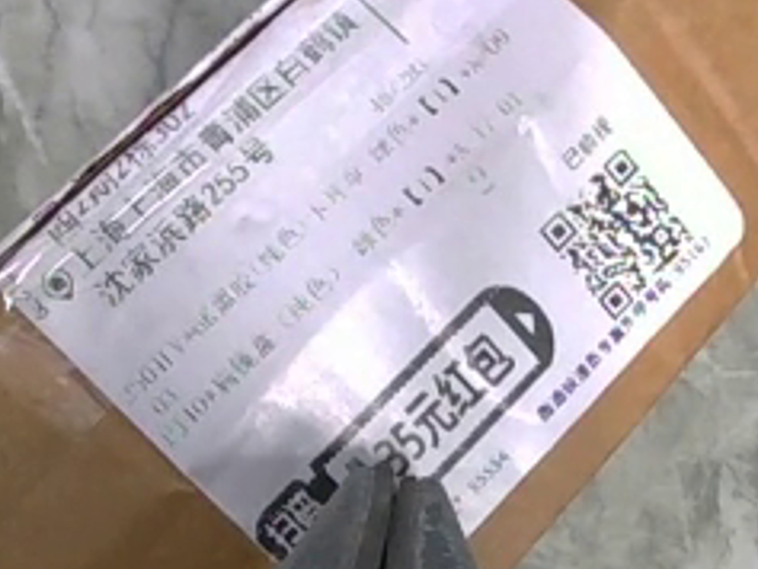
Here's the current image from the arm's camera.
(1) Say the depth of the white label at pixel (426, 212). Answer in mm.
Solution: 153 mm.
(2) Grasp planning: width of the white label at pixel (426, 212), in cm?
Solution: 7.5 cm.
